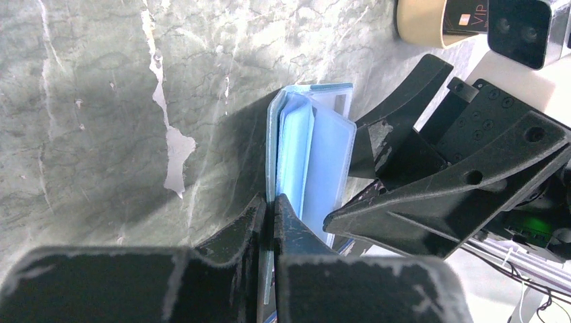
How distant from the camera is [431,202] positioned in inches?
6.41

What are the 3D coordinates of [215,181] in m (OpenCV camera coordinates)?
(-0.040, 0.011, 0.169)

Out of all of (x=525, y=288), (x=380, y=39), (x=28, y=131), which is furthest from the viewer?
(x=525, y=288)

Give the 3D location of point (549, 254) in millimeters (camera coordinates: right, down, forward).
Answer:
(227, 78, 247)

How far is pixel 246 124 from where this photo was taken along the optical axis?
0.564 ft

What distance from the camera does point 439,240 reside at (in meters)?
0.178

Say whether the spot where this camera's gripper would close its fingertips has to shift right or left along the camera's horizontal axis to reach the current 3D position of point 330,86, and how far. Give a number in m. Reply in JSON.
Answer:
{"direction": "right", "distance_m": 0.040}

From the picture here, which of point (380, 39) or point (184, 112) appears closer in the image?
point (184, 112)

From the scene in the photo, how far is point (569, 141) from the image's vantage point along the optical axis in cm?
13.2

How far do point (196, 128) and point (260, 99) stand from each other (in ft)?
0.149

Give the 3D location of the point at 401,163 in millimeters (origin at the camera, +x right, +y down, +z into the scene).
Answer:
(87, 0, 216)

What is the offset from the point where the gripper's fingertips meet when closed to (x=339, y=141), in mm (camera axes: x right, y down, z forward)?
(36, -29, 8)

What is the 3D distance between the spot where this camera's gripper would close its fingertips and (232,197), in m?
0.045

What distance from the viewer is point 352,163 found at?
0.671 feet

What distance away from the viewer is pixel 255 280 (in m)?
0.081

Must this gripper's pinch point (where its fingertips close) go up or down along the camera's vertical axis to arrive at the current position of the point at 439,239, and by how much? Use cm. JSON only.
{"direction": "down", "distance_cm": 3.0}

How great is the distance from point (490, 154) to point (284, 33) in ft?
0.423

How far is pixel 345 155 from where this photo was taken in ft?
0.519

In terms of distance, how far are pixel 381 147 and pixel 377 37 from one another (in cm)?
11.0

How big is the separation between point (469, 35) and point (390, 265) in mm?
380

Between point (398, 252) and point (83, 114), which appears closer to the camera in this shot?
point (83, 114)

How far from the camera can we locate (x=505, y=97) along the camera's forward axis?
0.166 m

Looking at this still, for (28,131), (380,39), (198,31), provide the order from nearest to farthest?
(28,131), (198,31), (380,39)

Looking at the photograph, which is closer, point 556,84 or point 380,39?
point 556,84

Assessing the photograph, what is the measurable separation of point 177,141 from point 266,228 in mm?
62

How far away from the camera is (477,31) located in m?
0.314

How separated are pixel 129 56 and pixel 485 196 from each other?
187 millimetres
